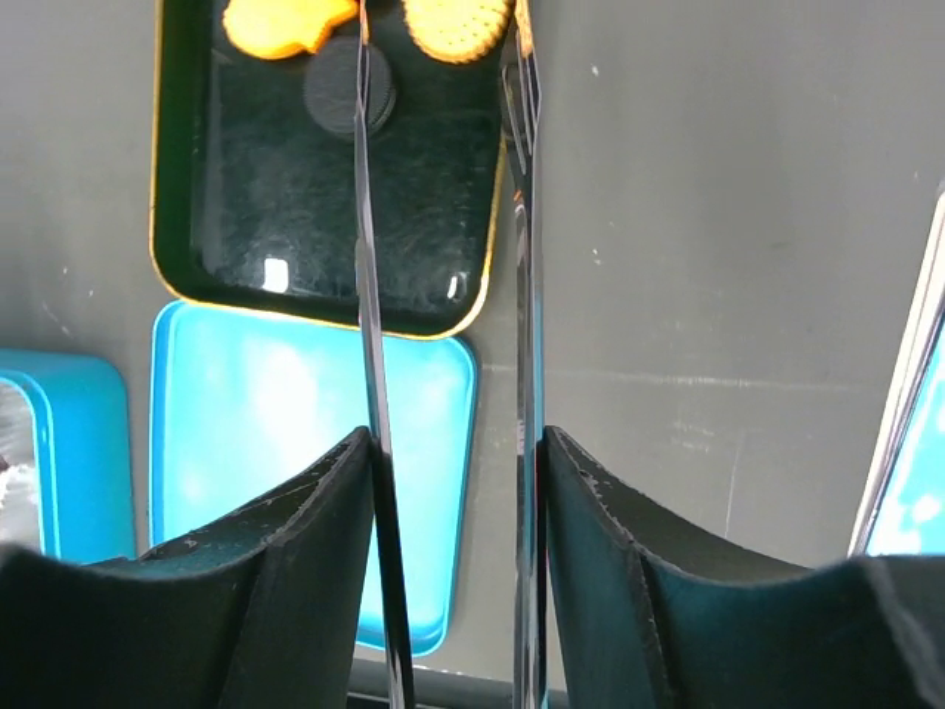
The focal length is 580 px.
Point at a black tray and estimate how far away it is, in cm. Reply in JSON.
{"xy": [254, 183], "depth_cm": 30.7}
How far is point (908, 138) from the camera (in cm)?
25.1
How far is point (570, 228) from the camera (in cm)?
28.4
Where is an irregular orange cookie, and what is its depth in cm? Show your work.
Pixel: (263, 28)
Opposite edges: (225, 29), (332, 29)
Size in pixels = 332 - 225 = 107 px
Physical size ≈ 5.2 cm
Distance from the camera = focal length * physical size / size in pixels = 580 * 5.2 / 107 = 28.2 cm
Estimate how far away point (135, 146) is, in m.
0.320
